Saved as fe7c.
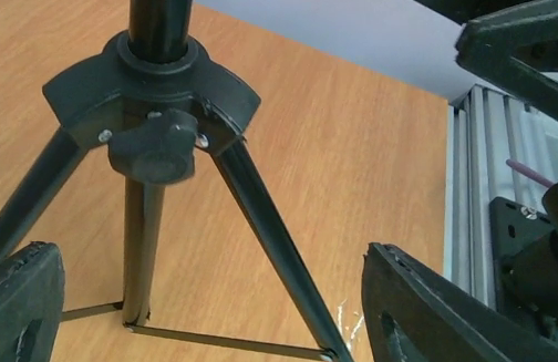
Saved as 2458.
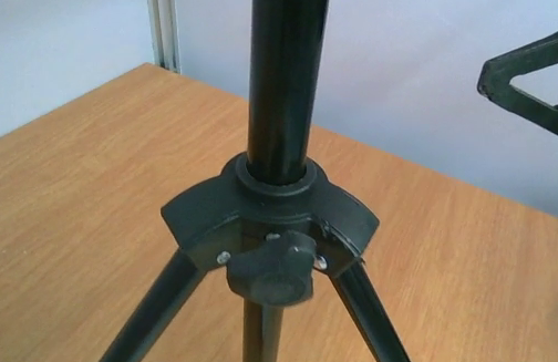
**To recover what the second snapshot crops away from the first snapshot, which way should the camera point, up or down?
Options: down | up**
down

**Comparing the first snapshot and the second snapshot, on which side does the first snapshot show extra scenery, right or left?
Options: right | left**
right

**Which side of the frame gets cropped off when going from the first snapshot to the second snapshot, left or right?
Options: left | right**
right

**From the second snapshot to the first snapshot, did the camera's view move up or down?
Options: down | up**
down

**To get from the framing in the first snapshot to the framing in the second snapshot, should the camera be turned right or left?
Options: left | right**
left

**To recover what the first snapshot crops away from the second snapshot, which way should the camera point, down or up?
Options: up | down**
up

